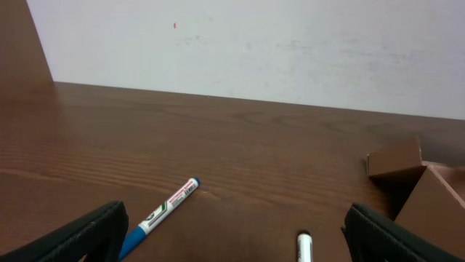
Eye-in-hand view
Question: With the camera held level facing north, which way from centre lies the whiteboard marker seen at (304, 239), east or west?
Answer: east

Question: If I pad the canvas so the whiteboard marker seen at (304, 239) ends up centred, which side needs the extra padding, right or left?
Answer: right

